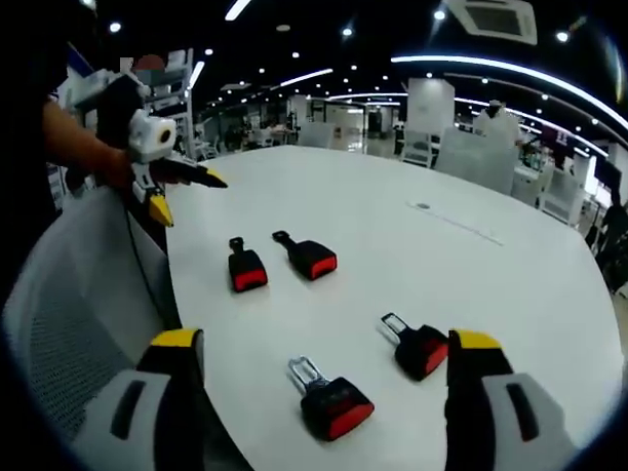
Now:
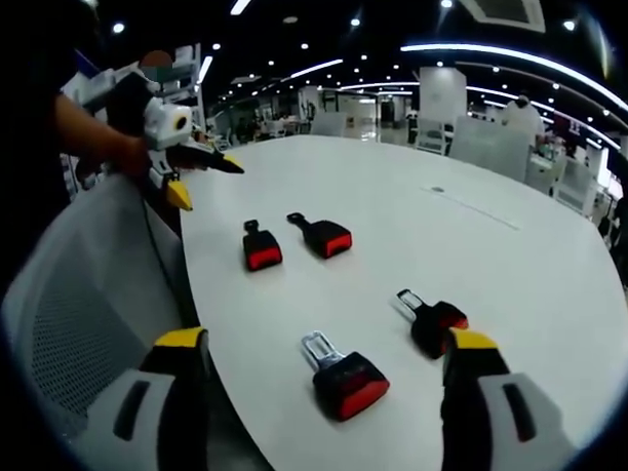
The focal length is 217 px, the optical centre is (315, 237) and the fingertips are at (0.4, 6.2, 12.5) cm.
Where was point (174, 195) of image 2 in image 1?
[156, 210]
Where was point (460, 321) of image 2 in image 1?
[443, 345]
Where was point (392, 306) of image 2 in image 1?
[377, 330]
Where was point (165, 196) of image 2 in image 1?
[148, 211]
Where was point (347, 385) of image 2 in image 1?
[334, 408]
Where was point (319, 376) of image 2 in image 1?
[307, 399]
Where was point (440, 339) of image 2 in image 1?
[424, 362]
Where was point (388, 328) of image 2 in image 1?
[372, 352]
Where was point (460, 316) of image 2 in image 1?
[443, 339]
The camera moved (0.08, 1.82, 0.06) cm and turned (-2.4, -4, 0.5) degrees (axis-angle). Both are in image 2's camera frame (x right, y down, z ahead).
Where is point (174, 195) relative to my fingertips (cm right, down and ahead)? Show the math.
Same point in image 1: (156, 210)
Lens distortion: too large to triangulate
Depth by eye ≈ 23.7 cm
Right of the camera ≈ -18.4 cm
Down from the camera ≈ -5.5 cm
Offset = (right, down, depth) − fingertips = (-18.4, -5.5, 23.7) − (0.4, 6.2, 12.5) = (-18.8, -11.7, 11.2) cm
Would closing now pinch that exact spot? no
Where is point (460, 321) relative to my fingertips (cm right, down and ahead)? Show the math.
Same point in image 1: (443, 345)
Lens distortion: too large to triangulate
Depth by eye ≈ 16.2 cm
Right of the camera ≈ 13.8 cm
Down from the camera ≈ 8.0 cm
Offset = (right, down, depth) − fingertips = (13.8, 8.0, 16.2) − (0.4, 6.2, 12.5) = (13.4, 1.8, 3.7) cm
Would closing now pinch that exact spot? no
